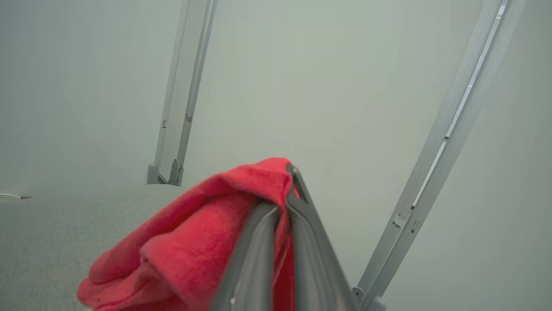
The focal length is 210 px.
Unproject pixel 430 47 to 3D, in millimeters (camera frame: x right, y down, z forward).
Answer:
(391, -270, 522)

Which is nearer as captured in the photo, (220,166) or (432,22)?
(432,22)

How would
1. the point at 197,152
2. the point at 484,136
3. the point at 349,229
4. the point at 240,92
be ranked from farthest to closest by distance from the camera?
the point at 197,152
the point at 240,92
the point at 349,229
the point at 484,136

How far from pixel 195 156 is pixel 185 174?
13.6cm

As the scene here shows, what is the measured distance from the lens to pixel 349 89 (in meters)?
0.64

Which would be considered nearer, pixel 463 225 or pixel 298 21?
pixel 463 225

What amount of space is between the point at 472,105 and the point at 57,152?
1268mm

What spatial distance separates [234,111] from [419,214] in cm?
74.0

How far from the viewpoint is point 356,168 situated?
24.93 inches

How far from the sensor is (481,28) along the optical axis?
473 millimetres

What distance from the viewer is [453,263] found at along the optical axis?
0.51 meters

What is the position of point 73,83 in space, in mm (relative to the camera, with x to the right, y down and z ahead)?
(-675, -239, 683)

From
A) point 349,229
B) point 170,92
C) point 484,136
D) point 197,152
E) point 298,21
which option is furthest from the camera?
point 197,152

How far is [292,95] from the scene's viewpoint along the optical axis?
747 mm

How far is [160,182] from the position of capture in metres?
1.14

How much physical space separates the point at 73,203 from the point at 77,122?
45.9 cm

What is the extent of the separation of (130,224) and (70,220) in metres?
0.10

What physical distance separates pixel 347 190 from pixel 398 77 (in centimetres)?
34.8

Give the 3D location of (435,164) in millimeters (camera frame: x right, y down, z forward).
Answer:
(407, 26, 530)

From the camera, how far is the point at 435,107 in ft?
1.71

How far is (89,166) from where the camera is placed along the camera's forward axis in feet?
2.71

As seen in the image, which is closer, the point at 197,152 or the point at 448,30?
the point at 448,30

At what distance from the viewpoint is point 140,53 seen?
80.8cm
